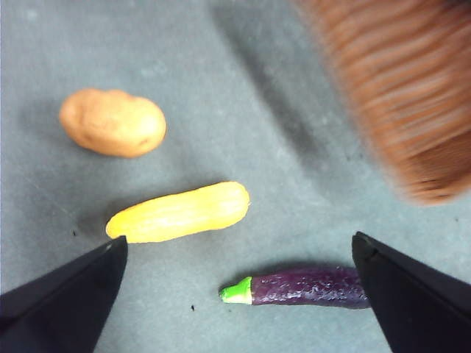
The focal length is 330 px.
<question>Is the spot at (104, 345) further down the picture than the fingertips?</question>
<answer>Yes.</answer>
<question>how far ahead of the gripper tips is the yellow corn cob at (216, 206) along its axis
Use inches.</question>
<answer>About 6.5 inches.</answer>
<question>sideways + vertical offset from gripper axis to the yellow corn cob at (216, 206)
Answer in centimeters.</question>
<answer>In the end effector's frame, pointing the fingers straight at the yellow corn cob at (216, 206) calls for a shift of 2.3 centimeters to the left and 6.2 centimeters down.</answer>
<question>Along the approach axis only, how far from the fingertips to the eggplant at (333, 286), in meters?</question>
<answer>Roughly 0.151 meters.</answer>
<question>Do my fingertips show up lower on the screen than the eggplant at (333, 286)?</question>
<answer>No.</answer>
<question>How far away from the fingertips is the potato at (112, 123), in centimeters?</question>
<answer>Approximately 21.4 centimeters.</answer>
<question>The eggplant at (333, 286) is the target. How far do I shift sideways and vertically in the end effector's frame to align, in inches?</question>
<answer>To center the eggplant at (333, 286) on the tool axis, the gripper moves 3.5 inches to the right and 5.5 inches down.</answer>
